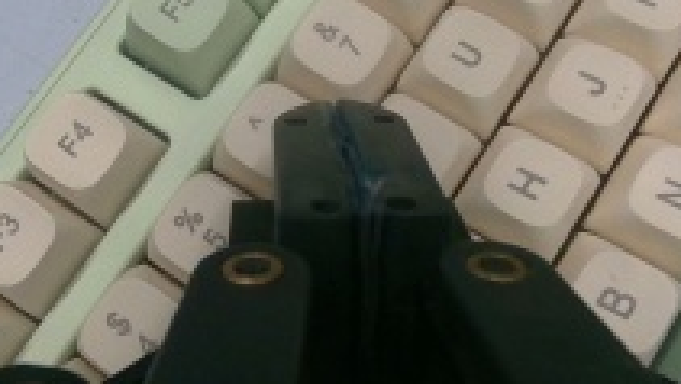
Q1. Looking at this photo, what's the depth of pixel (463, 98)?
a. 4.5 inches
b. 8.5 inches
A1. a.

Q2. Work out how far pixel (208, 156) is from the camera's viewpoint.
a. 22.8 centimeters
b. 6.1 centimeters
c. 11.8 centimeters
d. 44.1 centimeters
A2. c.

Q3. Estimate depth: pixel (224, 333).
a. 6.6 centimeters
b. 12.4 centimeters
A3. a.

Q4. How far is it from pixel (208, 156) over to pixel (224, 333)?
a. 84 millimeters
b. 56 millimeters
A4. b.

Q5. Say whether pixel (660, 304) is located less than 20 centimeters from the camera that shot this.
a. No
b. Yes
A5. b.

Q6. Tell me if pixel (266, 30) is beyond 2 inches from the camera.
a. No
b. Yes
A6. b.

